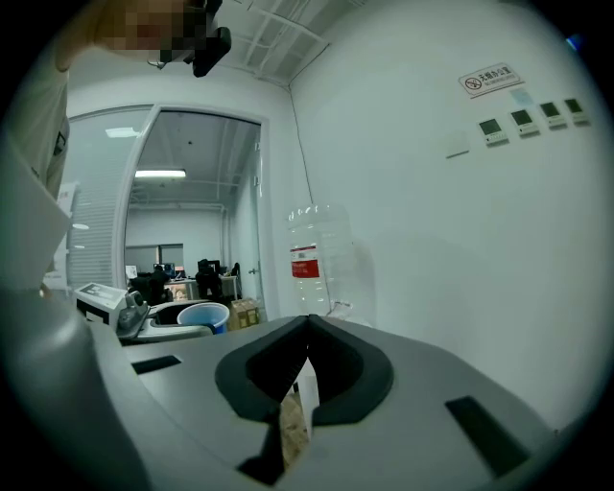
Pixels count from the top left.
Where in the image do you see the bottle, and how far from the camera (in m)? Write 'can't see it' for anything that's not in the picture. [317, 260], 0.44 meters
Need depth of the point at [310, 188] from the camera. 0.95 meters.
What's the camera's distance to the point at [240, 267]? 3.68 meters.
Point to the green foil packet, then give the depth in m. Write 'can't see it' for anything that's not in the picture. can't see it
